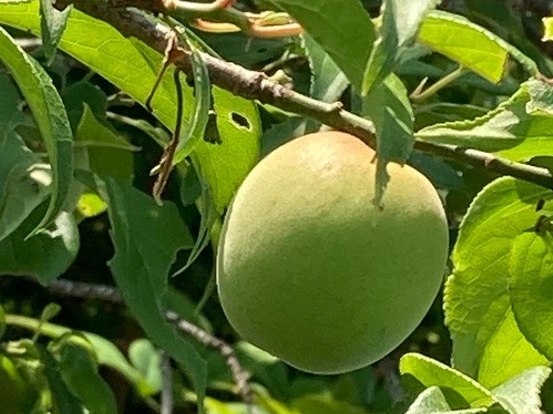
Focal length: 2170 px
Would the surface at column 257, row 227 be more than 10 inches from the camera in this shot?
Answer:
Yes
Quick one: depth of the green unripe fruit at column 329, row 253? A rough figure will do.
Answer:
17 inches
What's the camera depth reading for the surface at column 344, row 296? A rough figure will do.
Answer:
17 inches
